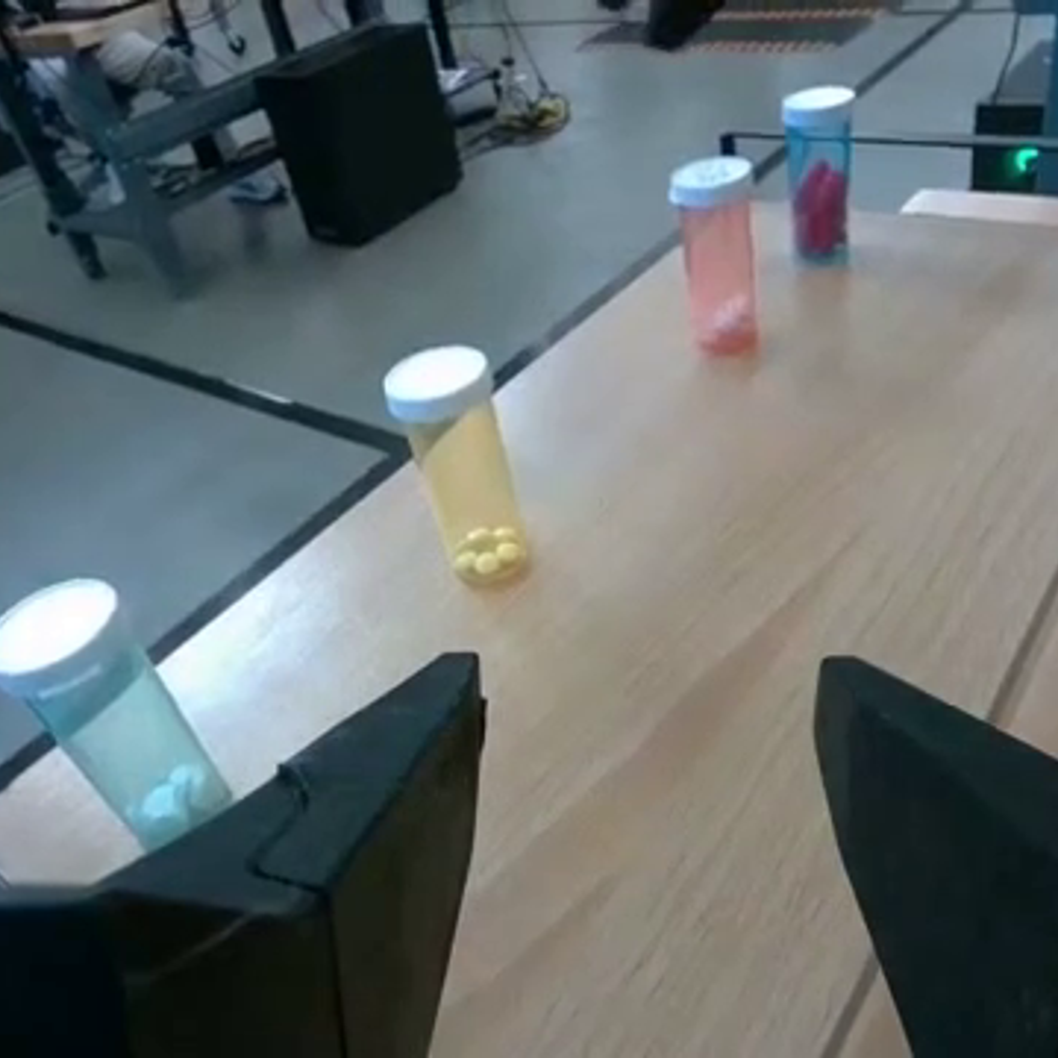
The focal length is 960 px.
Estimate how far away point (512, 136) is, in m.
3.83
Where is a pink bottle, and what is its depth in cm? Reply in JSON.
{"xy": [712, 186], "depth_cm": 30.6}
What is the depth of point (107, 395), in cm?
267.8
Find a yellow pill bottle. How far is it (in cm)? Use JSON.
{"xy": [439, 383], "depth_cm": 23.0}
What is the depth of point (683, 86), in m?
3.96
